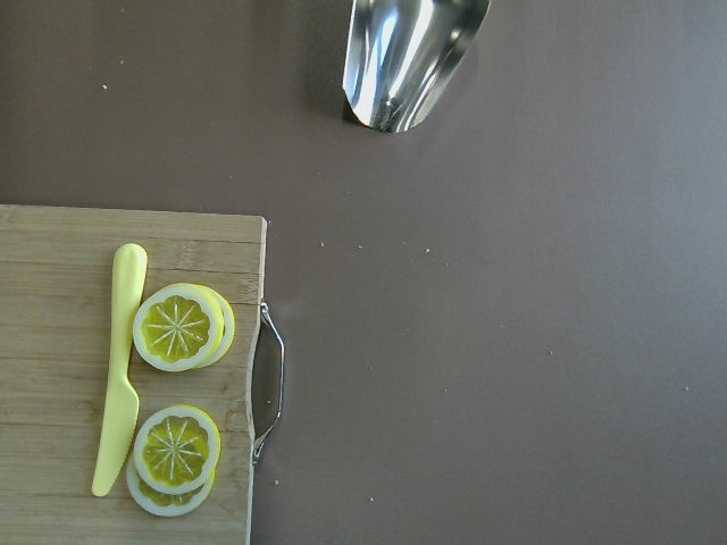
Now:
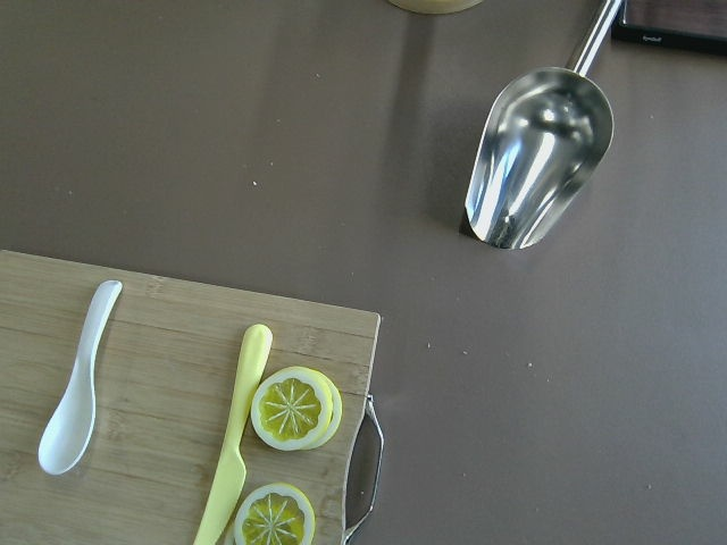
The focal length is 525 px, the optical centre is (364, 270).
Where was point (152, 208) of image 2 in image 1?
out of view
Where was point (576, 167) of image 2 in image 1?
[457, 34]
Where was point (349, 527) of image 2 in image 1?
[258, 436]
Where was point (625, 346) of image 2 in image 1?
[520, 220]
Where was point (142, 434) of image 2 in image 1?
[17, 378]
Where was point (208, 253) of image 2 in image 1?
[62, 173]
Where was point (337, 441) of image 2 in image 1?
[234, 354]
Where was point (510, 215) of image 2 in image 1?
[392, 96]
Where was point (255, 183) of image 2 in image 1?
[105, 86]
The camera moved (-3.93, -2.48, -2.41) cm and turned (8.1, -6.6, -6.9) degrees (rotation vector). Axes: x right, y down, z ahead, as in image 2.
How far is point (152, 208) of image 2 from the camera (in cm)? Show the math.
In image 1: out of view, so can't triangulate
Depth by eye: about 46.5 cm
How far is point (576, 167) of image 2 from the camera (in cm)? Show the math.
In image 1: (457, 34)
Lens distortion: small
Without the rotation = (457, 34) rotated by (-8.1, 6.6, 6.9) degrees = (538, 129)
Shift in x = 538 - 576 = -38 px
Pixels from centre = 538 - 364 = 174 px
Depth = (focal length * move right - pixels from centre * move ahead) / shift = (525 * (-3.93) - 174 * (-2.41)) / (-38) = (-2063.25 - (-419.34)) / (-38) = -1643.91 / (-38) = 43.3 cm
